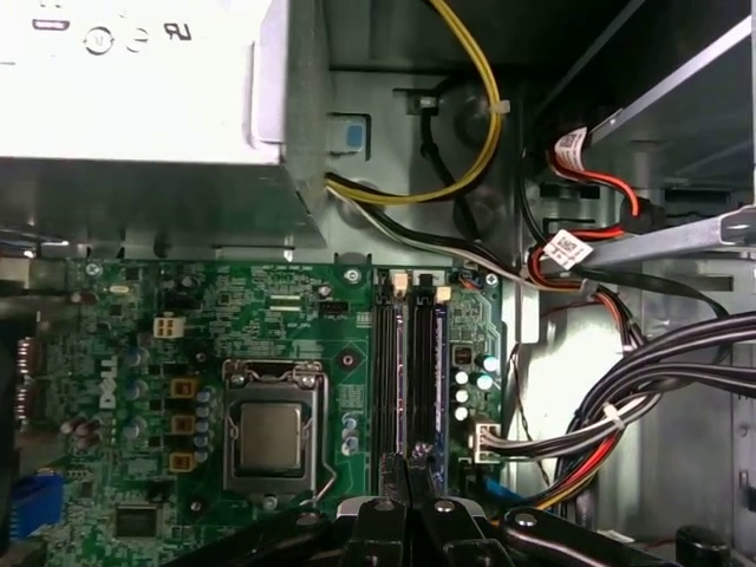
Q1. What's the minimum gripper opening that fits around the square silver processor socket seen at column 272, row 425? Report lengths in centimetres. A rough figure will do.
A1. I'd put it at 3 cm.

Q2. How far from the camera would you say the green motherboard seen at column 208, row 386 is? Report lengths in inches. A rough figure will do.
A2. Roughly 9 in from the viewpoint.

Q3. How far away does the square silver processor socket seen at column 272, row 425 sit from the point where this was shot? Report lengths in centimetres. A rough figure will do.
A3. That's 23 cm.

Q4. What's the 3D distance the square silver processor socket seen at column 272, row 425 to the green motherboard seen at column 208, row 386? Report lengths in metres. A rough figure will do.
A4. ~0.04 m

